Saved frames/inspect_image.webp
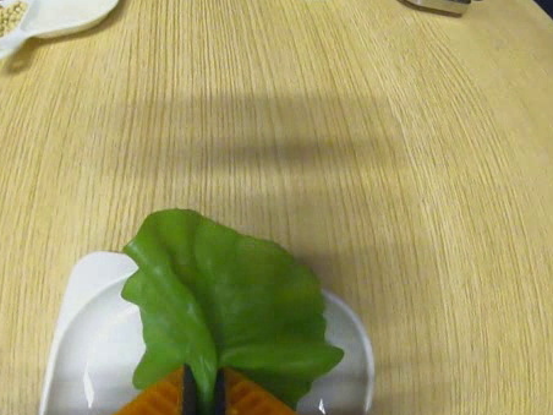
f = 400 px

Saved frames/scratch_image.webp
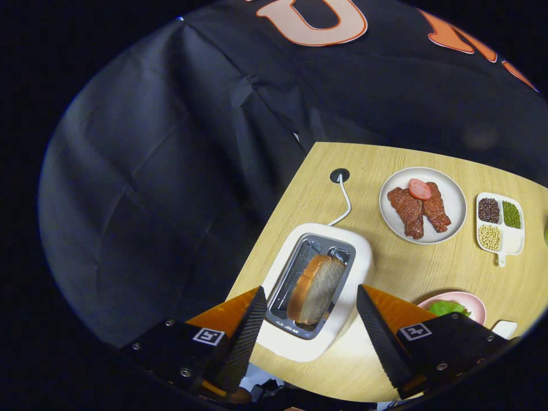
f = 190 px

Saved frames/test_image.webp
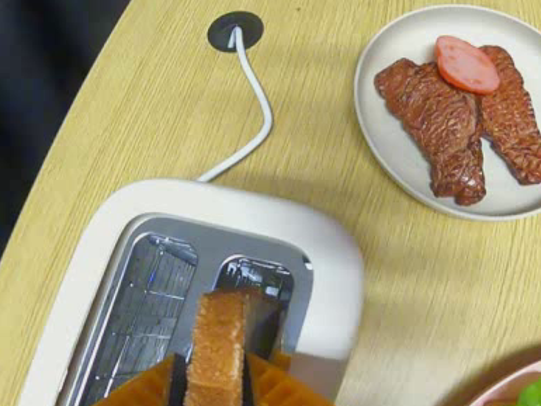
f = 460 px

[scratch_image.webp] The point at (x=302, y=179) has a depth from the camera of 56.8 centimetres.
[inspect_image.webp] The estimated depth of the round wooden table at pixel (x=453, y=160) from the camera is 22.7 centimetres.
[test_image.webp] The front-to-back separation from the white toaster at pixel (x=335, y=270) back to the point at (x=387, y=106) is 19.1 centimetres.
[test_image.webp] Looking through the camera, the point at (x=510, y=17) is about 34.9 centimetres away.
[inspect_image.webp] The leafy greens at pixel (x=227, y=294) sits 14.9 centimetres from the camera.
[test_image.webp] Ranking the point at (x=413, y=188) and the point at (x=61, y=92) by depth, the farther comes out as the point at (x=61, y=92).
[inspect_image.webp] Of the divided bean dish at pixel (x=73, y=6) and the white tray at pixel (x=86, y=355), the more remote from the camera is the divided bean dish.
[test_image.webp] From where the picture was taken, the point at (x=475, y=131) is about 31.9 centimetres away.
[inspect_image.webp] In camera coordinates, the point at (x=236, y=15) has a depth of 27.3 centimetres.
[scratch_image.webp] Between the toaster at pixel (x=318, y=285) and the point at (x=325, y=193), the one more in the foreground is the toaster at pixel (x=318, y=285).
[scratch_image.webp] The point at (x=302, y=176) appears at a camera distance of 57.7 centimetres.
